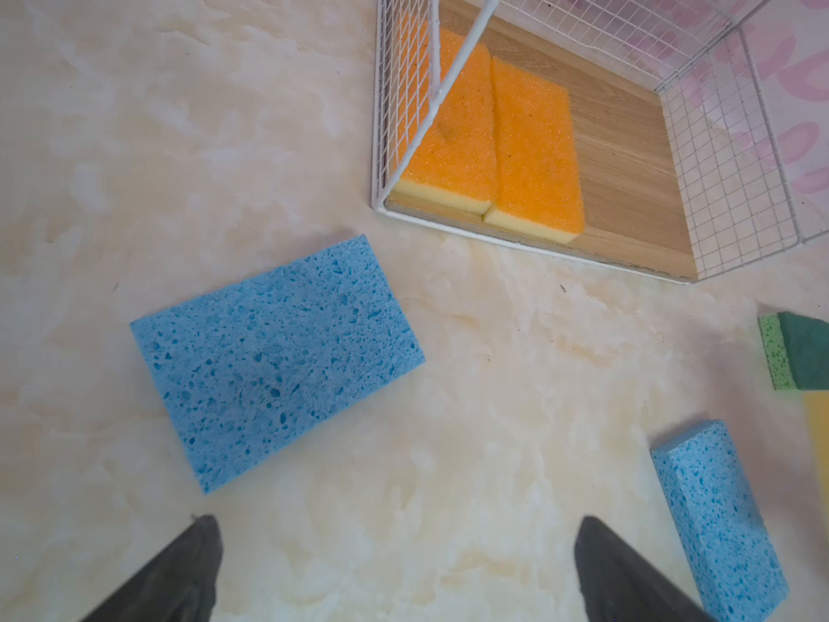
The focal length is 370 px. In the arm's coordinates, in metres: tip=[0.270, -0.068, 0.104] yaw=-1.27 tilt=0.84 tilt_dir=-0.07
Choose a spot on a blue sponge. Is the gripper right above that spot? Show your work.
Blue sponge: pixel (283, 347)
Where the gripper would land: (316, 498)
Gap right in the image ~ -0.024 m
Gap up in the image ~ 0.066 m
Image right, in the arm's axes = (cos(yaw), sin(yaw)) = (cos(-1.27), sin(-1.27)) = (0.296, -0.955)
Image up, in the arm's axes = (-sin(yaw), cos(yaw)) = (0.955, 0.296)
Move = gap right * image right + gap up * image up = -0.024 * (0.296, -0.955) + 0.066 * (0.955, 0.296) = (0.056, 0.042) m
Goal = tip + move = (0.270, -0.068) + (0.056, 0.042) = (0.326, -0.026) m
Distance to move = sqrt(0.056**2 + 0.042**2) = 0.070 m
Lined up (within 0.02 m)? 0.070 >= 0.02, so no
